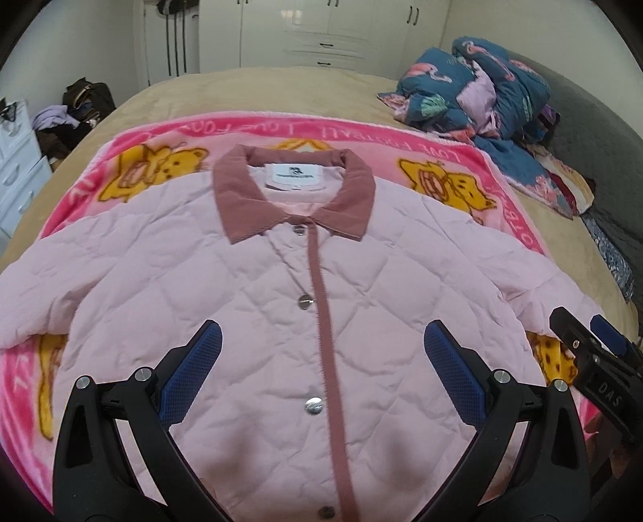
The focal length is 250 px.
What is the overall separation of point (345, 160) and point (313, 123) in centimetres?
22.4

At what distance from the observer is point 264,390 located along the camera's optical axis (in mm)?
178

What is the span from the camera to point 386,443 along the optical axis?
0.509 ft

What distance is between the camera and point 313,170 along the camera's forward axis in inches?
14.73

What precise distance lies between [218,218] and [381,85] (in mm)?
1255

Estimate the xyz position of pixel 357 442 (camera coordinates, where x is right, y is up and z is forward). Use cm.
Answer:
(2.9, -15.1, 15.7)

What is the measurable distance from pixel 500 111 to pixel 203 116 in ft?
3.257

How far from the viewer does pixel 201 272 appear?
24.0cm

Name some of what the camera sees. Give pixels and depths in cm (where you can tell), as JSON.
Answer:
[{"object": "placket", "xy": [322, 305], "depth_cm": 23.7}, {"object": "pink blanket", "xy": [133, 145]}]

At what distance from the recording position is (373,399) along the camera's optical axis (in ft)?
0.596

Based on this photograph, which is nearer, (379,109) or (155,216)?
(155,216)

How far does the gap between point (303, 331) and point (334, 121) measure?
534 millimetres

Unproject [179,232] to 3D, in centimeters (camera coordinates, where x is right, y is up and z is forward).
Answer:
(-17.0, 2.8, 26.3)

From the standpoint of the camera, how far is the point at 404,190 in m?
0.368

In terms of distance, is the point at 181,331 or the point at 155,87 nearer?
the point at 181,331

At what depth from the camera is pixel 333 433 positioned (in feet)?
0.527

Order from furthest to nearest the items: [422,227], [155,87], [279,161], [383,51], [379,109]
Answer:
1. [383,51]
2. [155,87]
3. [379,109]
4. [279,161]
5. [422,227]

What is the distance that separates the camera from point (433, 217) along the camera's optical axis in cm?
33.6
